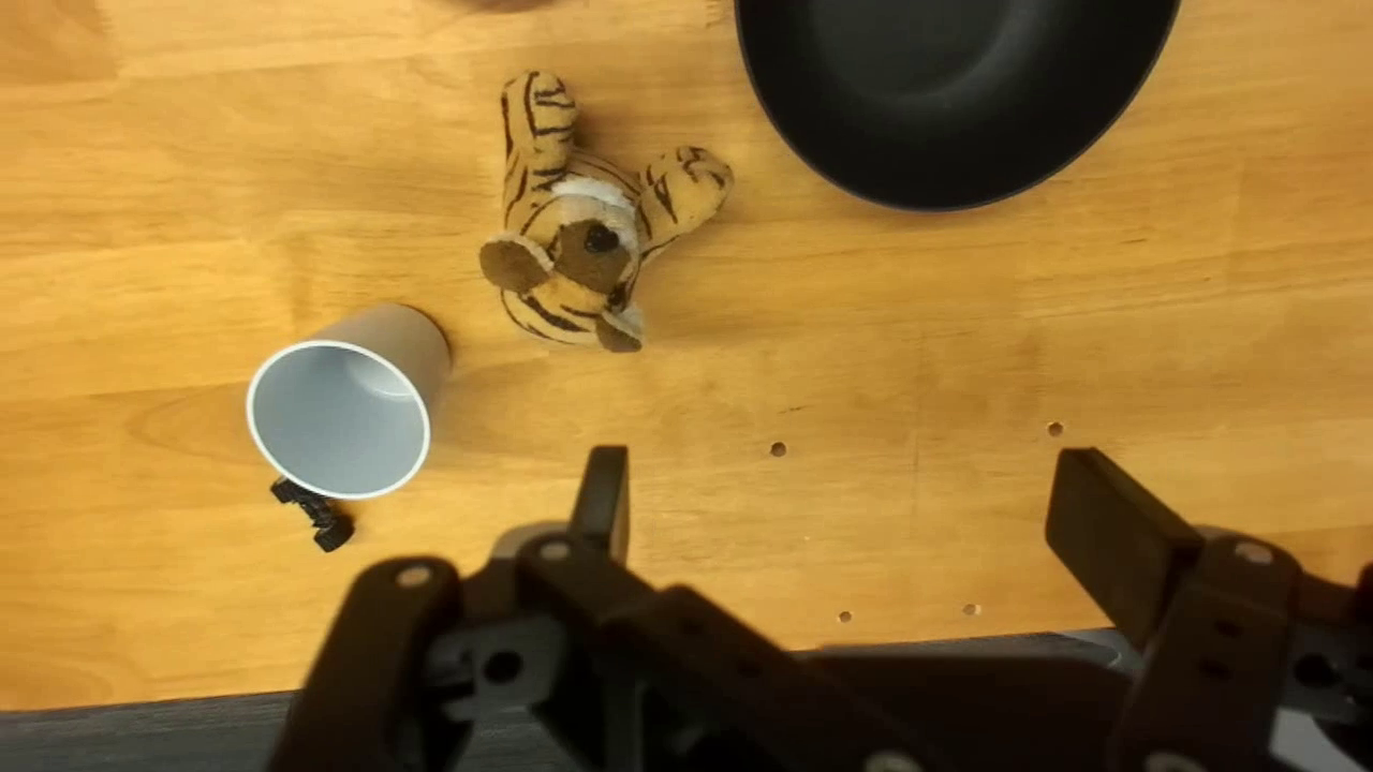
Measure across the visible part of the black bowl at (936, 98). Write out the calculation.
Physical size: about 14.4 cm
Opposite edges: (764, 105), (1126, 105)
Apparent size = 1126 - 764 = 362 px
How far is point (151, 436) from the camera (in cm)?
44.0
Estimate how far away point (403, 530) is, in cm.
46.9
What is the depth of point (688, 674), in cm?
8.3
